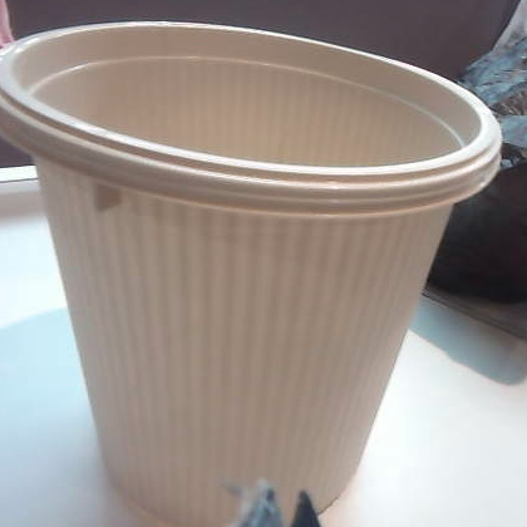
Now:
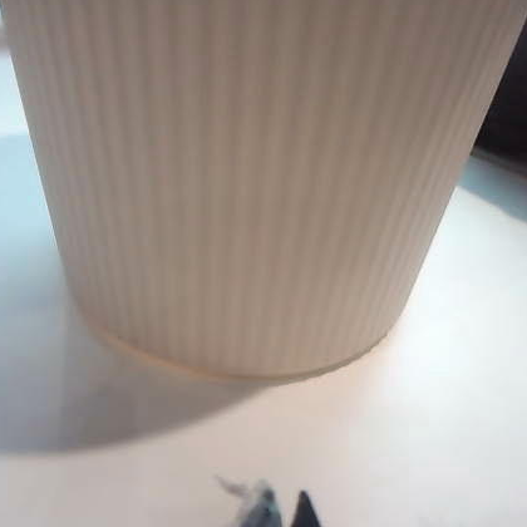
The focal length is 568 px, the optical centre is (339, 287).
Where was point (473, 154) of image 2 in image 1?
[424, 298]
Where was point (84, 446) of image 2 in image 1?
out of view
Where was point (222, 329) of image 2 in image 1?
[219, 508]
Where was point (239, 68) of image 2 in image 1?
[229, 375]
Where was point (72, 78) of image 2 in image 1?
[121, 368]
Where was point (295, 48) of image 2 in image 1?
[263, 364]
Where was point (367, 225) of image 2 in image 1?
[319, 439]
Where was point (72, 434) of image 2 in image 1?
out of view
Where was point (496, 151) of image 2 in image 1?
[441, 290]
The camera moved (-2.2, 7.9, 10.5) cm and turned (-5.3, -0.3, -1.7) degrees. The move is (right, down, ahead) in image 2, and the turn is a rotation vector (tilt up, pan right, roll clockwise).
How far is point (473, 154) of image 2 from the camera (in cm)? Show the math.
In image 1: (424, 298)
Lens distortion: small
With the camera's turn undone = (424, 298) rotated by (5.3, 0.3, 1.7) degrees = (428, 248)
Parallax in y = 248 − 154 = 94 px
Pixels from centre = 248 − 287 = -39 px
Depth = (focal length × move down − pixels from centre × move ahead) / parallax = (568 × 7.9 − (-39) × 10.5) / 94 = (4487.2 − (-409.5)) / 94 = 4896.7 / 94 = 52.1 cm
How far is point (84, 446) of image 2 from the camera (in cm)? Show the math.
In image 1: out of view, so can't triangulate
Estimated depth ≈ 22.9 cm
